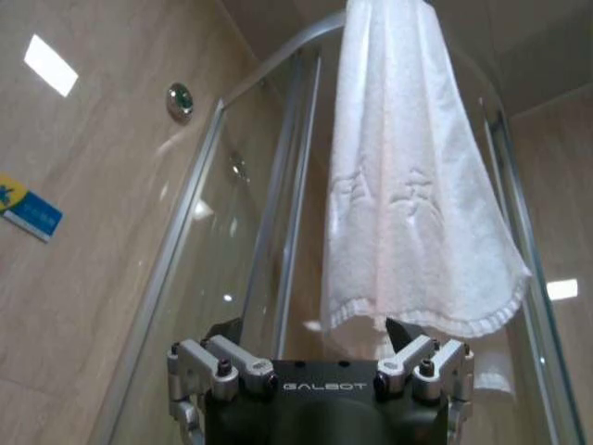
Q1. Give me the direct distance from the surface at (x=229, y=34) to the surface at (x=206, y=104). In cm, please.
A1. Around 33.6 cm, point to point.

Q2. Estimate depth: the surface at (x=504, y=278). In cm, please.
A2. Somewhere near 41.6 cm.

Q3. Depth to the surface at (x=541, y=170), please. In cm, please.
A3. Looks like 115.6 cm.

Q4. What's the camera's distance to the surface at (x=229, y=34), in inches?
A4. Approximately 51.1 in.

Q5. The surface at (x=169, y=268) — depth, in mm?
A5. The camera is 862 mm from the surface at (x=169, y=268).

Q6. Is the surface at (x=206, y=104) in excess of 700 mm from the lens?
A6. yes

